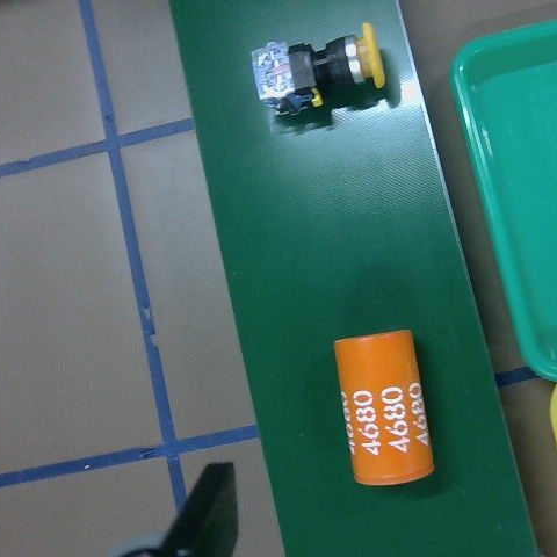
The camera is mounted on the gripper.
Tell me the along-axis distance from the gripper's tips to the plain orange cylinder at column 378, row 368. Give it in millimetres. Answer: 142 millimetres
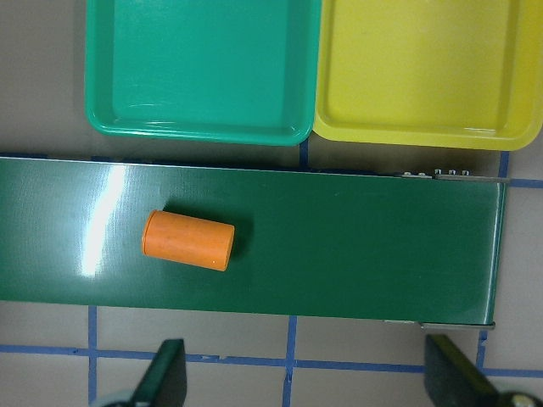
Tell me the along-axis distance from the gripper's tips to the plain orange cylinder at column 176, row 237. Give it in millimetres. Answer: 216 millimetres
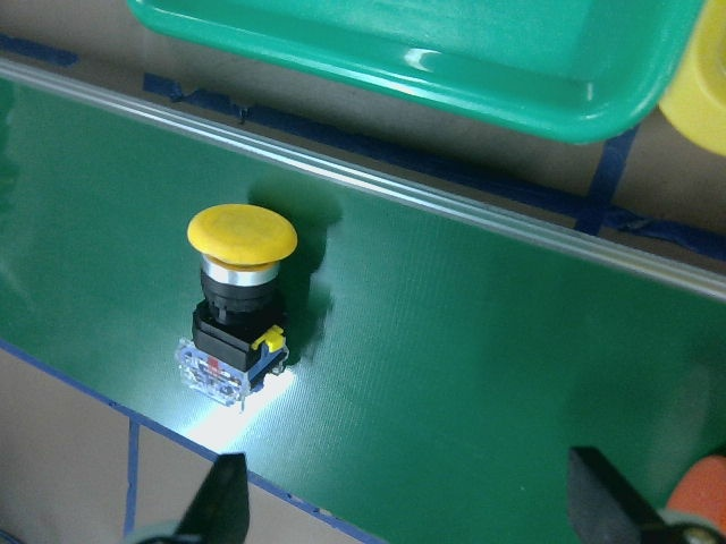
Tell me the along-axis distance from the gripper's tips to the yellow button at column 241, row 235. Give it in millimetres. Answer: 40 millimetres
